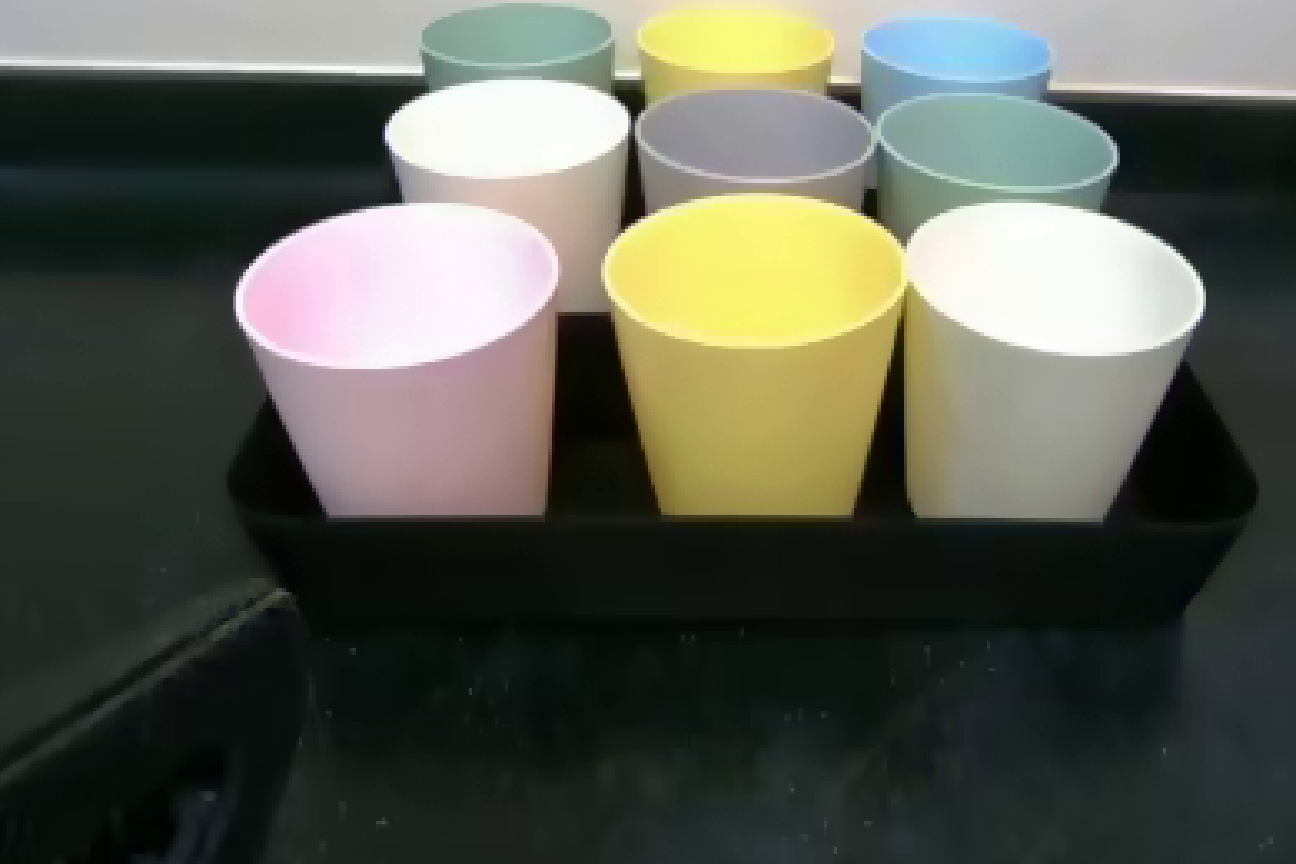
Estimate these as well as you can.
For the white cup located at (1051,297) to be kept by the crop, which half of the frame should be trimmed off, left or right? left
Seen from the camera, in which direction would pushing the pink cup located at (393,304) sideways first bring it nearer to the white cup located at (1051,297): right or left? right
If something were placed exactly halfway between the pink cup located at (393,304) and the yellow cup located at (756,280), would it appear to the right of the pink cup located at (393,304)? yes
